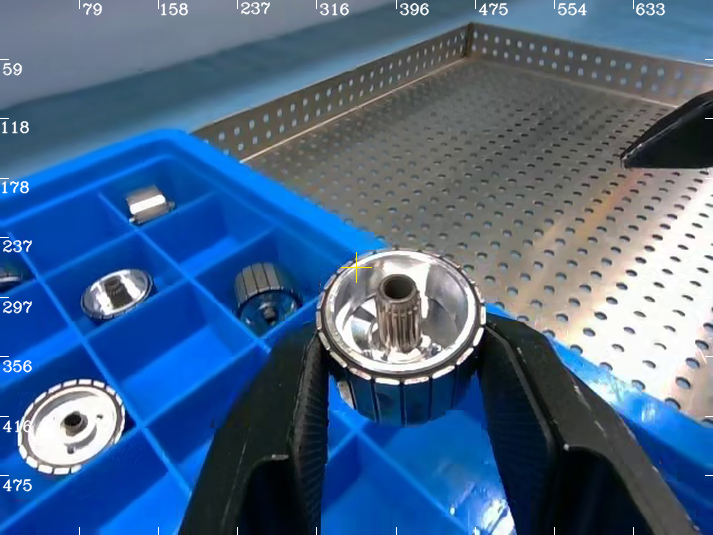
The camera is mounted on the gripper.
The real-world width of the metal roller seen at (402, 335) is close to 3.2cm.
